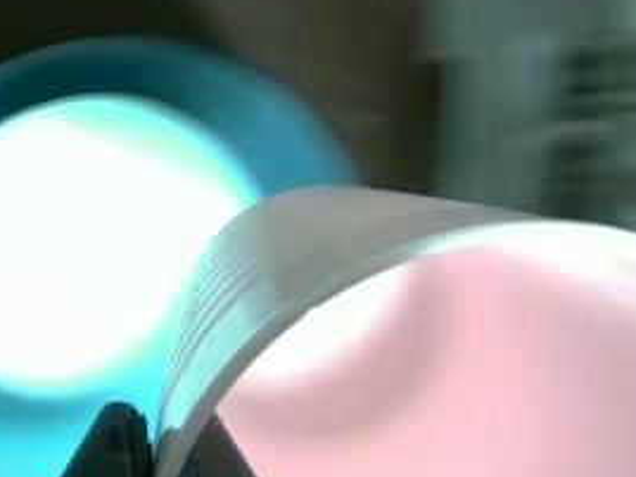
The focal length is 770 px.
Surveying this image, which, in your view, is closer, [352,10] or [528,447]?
[528,447]

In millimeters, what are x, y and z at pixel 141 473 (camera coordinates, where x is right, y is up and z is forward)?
(-19, -24, 80)

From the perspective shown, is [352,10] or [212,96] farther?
[352,10]

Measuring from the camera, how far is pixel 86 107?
0.216 m

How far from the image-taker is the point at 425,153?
36.2 centimetres

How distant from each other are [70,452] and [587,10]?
0.830 feet

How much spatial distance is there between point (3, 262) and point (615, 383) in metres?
0.179

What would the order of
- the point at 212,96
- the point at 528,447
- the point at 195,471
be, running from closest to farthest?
the point at 195,471
the point at 528,447
the point at 212,96

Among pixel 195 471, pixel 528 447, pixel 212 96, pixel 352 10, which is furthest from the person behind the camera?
pixel 352 10

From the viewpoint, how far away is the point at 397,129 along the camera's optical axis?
0.367 meters

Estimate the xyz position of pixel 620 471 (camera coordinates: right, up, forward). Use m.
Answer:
(0.044, -0.034, 0.131)

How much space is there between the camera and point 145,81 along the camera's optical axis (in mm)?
224

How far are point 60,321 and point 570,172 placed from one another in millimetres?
203

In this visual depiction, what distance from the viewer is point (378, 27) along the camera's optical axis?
14.13 inches

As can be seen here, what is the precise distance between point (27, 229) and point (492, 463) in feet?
0.528

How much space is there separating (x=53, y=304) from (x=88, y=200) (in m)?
0.037

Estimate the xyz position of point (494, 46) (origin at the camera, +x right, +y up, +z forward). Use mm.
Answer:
(73, 82, 345)

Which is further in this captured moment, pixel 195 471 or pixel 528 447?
pixel 528 447

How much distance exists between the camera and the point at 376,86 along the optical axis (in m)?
0.360

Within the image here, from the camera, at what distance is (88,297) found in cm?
25.8

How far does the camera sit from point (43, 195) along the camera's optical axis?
24.3 cm

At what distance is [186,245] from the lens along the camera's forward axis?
0.277 m

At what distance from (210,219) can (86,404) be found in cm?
7.8
